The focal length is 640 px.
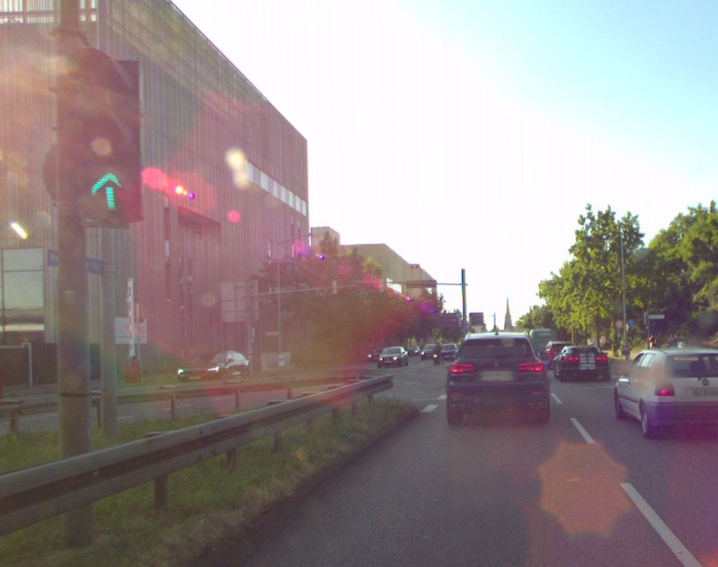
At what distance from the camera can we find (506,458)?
838 centimetres

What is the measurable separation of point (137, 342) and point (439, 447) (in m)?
38.7

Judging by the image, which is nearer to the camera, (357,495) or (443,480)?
(357,495)

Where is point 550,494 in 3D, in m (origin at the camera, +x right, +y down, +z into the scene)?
(2.00, 2.17, 6.34)

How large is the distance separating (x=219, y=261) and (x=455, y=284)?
79.2ft

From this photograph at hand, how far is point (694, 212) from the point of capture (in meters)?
67.9

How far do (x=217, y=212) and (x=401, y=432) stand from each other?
161 ft

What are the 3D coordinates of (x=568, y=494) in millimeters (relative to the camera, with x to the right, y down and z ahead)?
(2167, 2140, 6208)

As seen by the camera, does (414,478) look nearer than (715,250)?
Yes

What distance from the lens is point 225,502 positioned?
18.7ft

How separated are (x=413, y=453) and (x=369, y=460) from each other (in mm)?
759

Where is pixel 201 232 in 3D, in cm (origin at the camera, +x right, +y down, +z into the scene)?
(-1245, -401, 5847)

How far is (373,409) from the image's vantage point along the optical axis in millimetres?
12928

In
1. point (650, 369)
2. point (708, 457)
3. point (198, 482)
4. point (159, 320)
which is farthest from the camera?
point (159, 320)

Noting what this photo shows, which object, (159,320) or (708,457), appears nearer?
(708,457)

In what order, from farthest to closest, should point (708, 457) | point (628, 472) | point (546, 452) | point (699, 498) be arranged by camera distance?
point (546, 452), point (708, 457), point (628, 472), point (699, 498)

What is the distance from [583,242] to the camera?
162ft

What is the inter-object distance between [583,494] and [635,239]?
4620cm

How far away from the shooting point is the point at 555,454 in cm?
849

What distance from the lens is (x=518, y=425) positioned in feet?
36.9

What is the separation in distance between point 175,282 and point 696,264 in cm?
4670

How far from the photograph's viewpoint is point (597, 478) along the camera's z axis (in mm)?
6871

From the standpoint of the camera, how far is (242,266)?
62405 mm
